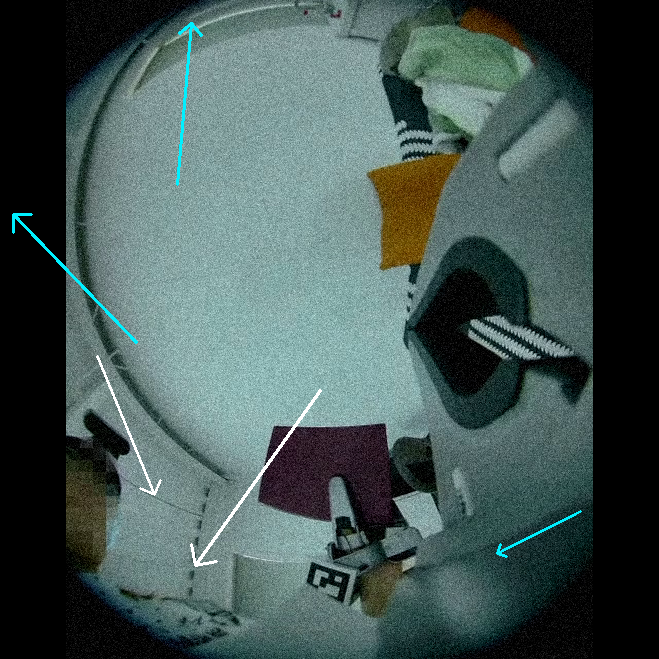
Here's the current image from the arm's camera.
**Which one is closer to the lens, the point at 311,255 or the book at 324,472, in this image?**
The book at 324,472

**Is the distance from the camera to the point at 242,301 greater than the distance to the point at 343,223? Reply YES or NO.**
YES

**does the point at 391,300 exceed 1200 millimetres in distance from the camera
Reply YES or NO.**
NO

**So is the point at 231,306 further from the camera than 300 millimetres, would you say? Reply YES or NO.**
YES

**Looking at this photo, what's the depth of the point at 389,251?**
Approx. 468 millimetres

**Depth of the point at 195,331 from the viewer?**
Approx. 625 millimetres

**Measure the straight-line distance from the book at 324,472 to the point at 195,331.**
Approx. 816 millimetres

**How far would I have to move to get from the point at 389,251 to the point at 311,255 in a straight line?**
Approx. 282 millimetres

